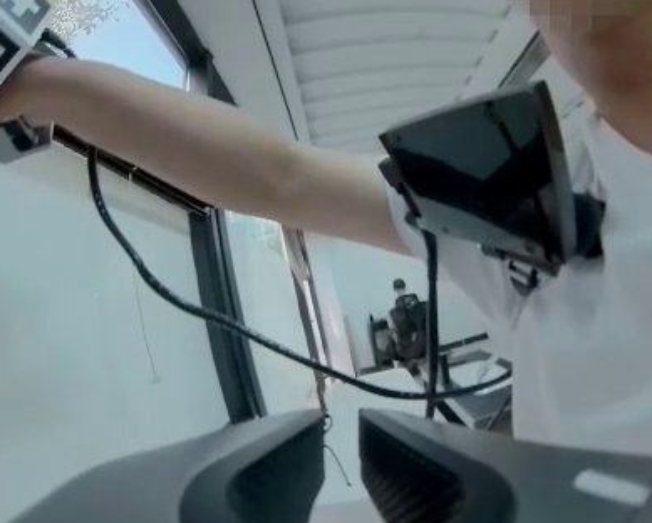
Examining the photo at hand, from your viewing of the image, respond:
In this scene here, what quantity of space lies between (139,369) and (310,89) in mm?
1852

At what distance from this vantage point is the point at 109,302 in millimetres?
371

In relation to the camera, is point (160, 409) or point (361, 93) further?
point (361, 93)

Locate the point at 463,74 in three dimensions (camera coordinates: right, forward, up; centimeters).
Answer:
(103.3, 156.7, 143.7)

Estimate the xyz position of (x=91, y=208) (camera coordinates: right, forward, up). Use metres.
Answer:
(-0.436, 0.368, 0.109)

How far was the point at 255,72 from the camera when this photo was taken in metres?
1.183

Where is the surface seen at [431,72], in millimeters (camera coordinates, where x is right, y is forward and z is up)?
(759, 1551, 1382)

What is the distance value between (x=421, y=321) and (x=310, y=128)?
2019mm

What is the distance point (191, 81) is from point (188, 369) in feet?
3.669

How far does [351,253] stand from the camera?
329.2cm

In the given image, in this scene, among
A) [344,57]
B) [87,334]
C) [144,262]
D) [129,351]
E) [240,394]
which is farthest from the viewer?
[344,57]

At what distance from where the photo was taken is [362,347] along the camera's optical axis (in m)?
2.992

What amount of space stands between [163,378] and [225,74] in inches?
55.97

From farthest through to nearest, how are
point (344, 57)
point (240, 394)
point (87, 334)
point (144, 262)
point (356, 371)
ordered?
point (356, 371) → point (344, 57) → point (240, 394) → point (144, 262) → point (87, 334)

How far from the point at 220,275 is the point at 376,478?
2.316ft

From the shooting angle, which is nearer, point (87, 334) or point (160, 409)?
point (87, 334)

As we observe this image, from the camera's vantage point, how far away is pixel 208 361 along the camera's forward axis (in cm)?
63.7

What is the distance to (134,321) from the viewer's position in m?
0.421

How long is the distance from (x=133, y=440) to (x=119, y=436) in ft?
0.103

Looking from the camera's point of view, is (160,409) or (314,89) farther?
(314,89)

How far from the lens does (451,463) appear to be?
5.3cm

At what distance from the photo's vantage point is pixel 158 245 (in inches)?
21.89

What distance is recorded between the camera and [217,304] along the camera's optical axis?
68.8cm
